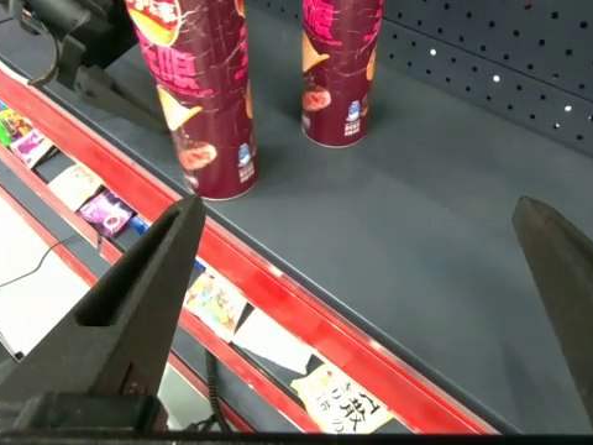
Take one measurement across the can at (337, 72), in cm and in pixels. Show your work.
Actual size ≈ 5.9 cm
Edges: (303, 72), (373, 74)
Size in the image = √((373 − 303)² + (74 − 72)²) = 70 px
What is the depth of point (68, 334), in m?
0.07
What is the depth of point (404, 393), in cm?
26.8
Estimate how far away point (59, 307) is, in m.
1.23
